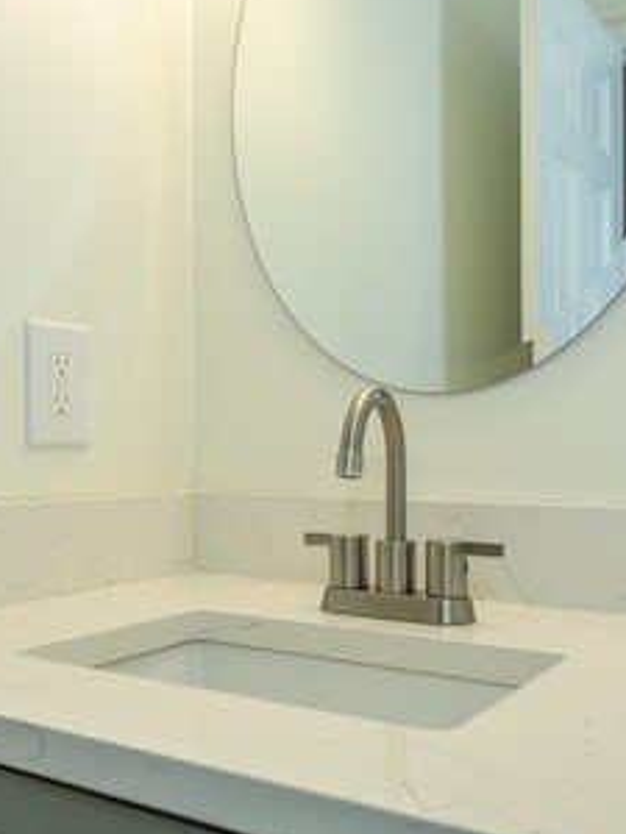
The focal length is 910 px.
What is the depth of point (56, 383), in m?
0.981
